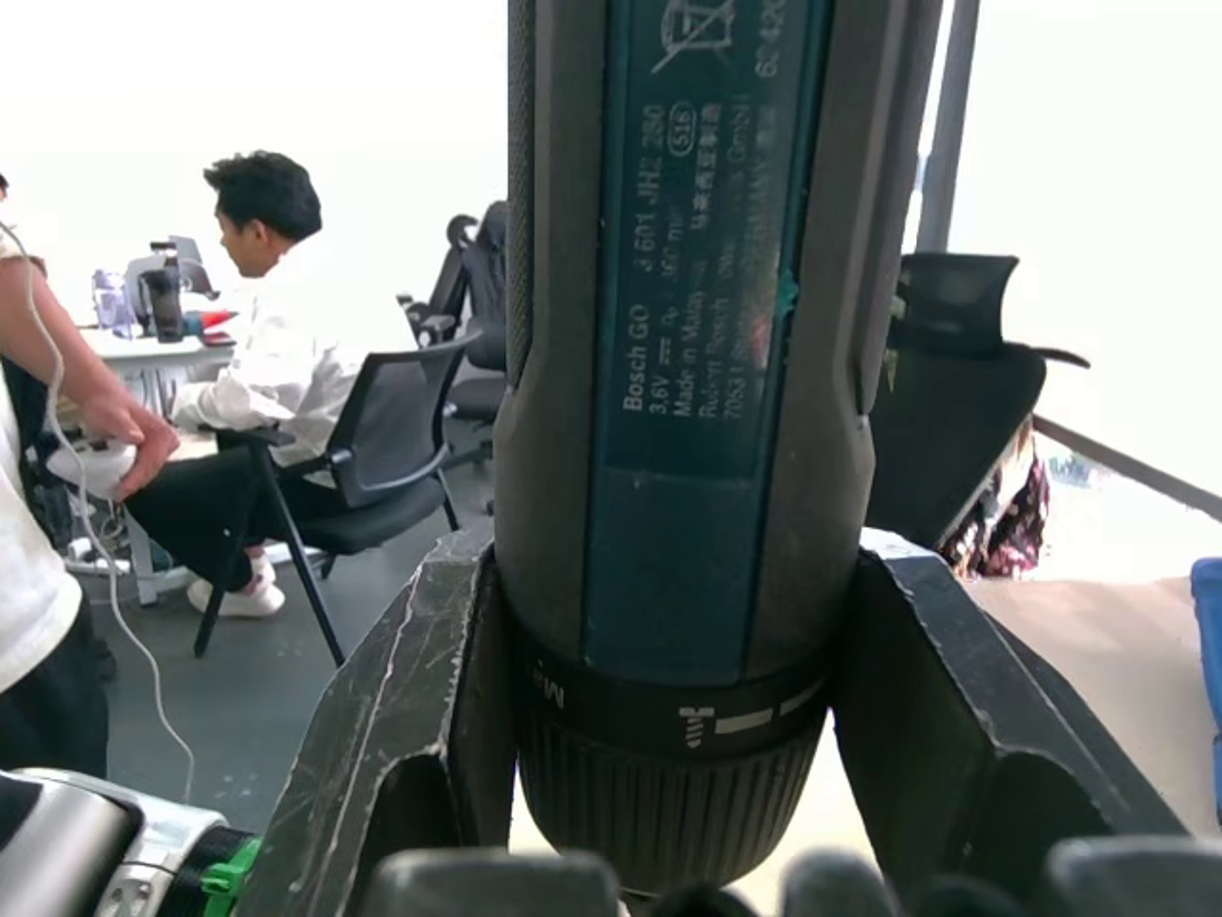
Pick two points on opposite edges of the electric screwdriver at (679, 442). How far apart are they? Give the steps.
Actual size ≈ 3.5 cm
Edge pixels: (495, 436), (871, 450)
Apparent size = √((871 − 495)² + (450 − 436)²) = 376 px
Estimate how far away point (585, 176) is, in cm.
5.9
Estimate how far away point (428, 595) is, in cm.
7.2
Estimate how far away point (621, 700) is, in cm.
7.2
